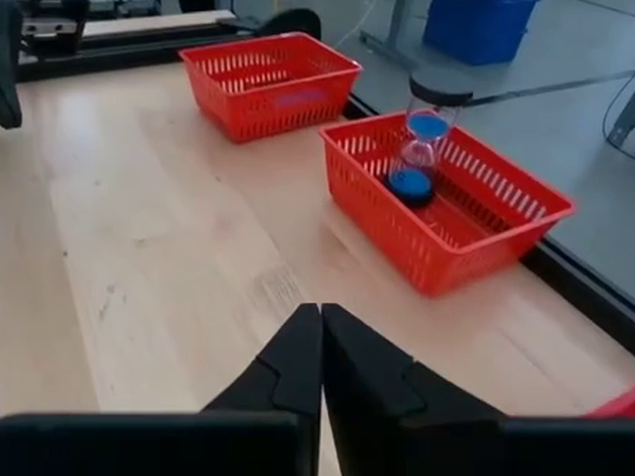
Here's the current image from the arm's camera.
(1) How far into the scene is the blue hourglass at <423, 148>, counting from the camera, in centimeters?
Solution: Approximately 35.9 cm.
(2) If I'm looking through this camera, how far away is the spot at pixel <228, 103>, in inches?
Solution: Approximately 15.4 in.
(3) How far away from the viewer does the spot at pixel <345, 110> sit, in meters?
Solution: Approximately 0.483 m.
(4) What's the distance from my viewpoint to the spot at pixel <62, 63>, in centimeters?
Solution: Approximately 48.8 cm.
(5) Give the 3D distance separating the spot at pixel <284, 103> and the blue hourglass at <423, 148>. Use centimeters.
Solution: Approximately 14.1 cm.
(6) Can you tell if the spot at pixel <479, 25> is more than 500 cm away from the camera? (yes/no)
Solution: No.
